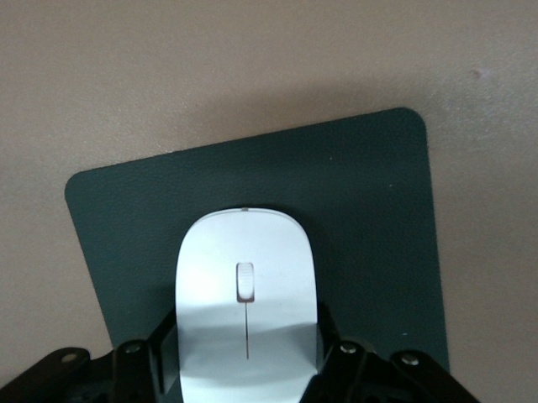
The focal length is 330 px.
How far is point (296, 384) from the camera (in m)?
0.13
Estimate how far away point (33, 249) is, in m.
0.15
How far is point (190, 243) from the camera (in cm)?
12.9
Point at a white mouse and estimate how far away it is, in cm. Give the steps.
Position in the image: (247, 304)
Endpoints: (176, 305), (316, 305)
Size in the image = 316 - 176 = 140 px
Physical size: about 5.6 cm
Distance = focal length * physical size / size in the image = 330 * 5.6 / 140 = 13.2 cm
